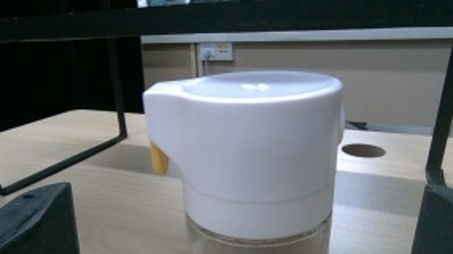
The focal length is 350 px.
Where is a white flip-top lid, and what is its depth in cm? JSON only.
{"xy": [245, 126], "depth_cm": 10.1}
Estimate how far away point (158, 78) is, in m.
1.837
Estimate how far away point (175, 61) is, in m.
1.752
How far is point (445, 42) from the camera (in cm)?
132.3
